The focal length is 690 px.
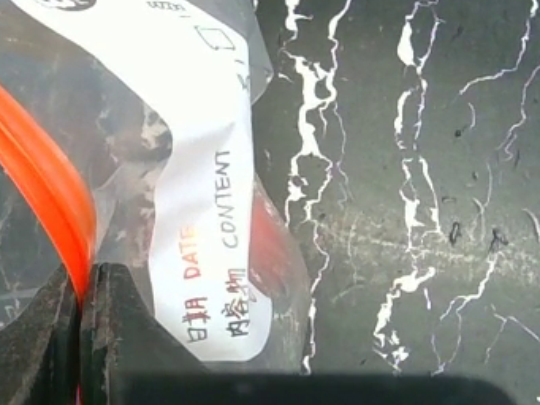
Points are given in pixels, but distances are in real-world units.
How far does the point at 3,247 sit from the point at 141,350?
1.191 ft

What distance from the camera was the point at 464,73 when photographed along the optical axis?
0.424m

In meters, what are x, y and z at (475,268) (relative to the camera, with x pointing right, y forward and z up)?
(0.108, 0.404, -0.036)

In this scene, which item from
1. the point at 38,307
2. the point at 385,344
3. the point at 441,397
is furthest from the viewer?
the point at 385,344

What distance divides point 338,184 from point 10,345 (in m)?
0.334

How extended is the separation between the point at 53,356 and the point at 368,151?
340 mm

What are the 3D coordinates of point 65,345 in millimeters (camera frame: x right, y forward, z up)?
(-34, 109, -24)

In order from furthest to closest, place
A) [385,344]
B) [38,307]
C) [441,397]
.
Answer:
1. [385,344]
2. [38,307]
3. [441,397]

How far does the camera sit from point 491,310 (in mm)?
400

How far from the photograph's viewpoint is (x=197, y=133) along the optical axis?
16.4 centimetres

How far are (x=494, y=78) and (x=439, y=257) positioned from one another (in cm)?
10.7

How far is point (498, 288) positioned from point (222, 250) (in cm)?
27.4

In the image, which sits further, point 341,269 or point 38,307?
point 341,269

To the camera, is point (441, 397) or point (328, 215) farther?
point (328, 215)

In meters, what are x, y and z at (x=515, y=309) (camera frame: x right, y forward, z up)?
(0.126, 0.399, -0.057)

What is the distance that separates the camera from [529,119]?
416 millimetres

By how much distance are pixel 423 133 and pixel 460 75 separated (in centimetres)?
4.0

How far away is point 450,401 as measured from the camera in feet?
0.120

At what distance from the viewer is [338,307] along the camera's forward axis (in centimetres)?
40.5

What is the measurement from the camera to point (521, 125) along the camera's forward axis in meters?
0.417

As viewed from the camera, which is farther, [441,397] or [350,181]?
[350,181]

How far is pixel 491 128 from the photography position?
417 mm

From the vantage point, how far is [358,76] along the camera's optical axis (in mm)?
429
